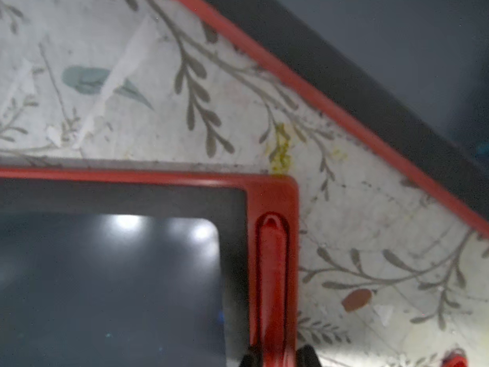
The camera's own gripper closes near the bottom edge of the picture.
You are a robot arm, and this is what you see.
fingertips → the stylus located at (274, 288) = 2.9 centimetres
